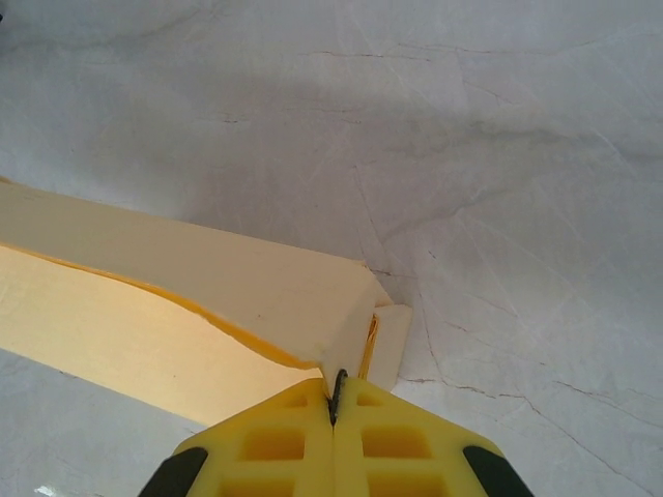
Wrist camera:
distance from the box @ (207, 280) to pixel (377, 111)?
14.2 cm
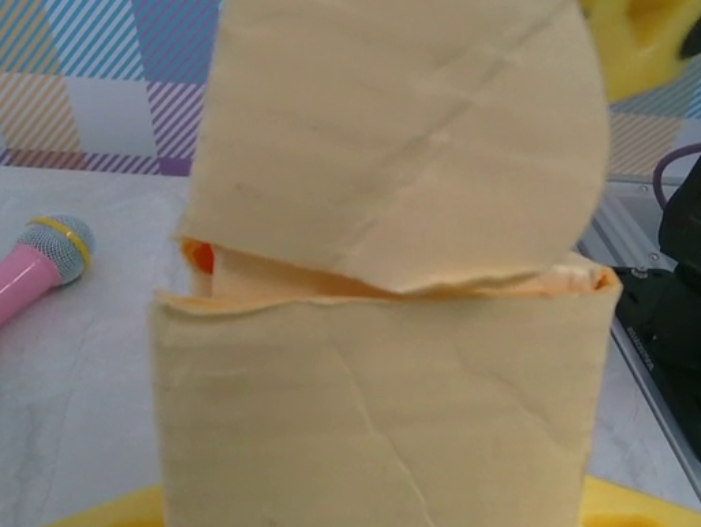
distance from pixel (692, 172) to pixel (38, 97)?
64.7 cm
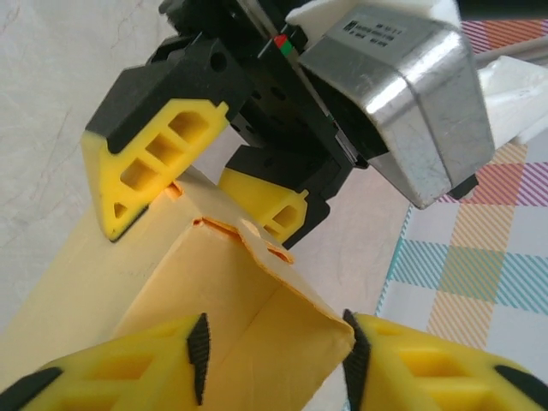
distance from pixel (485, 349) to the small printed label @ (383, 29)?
57.1 cm
